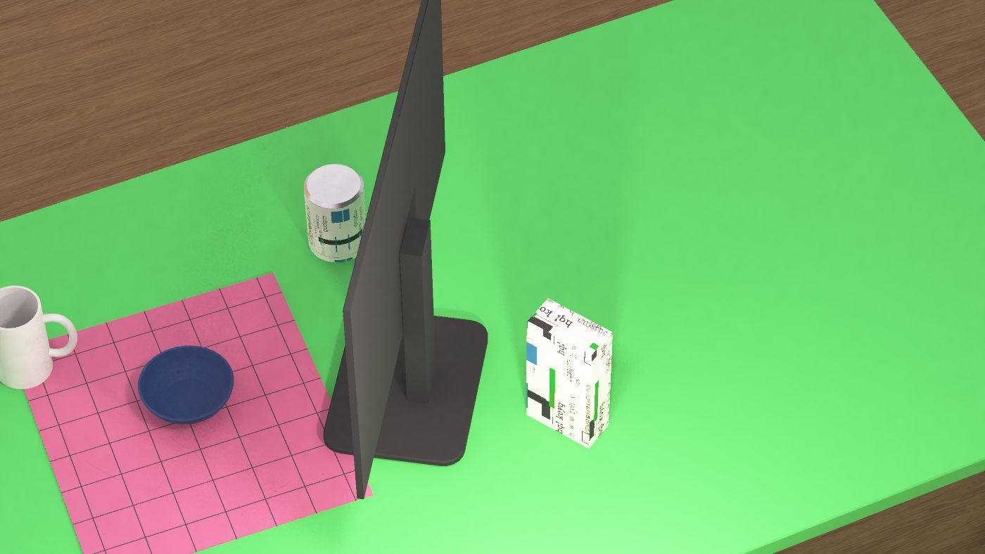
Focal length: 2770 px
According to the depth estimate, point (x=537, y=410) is 3.28 m from the camera.
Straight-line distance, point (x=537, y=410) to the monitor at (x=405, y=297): 0.24 m.
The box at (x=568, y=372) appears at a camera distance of 3.19 m.
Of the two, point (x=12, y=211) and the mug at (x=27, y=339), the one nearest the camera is the mug at (x=27, y=339).
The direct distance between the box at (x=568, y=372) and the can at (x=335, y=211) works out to 0.39 m.
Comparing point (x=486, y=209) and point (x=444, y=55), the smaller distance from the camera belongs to point (x=486, y=209).
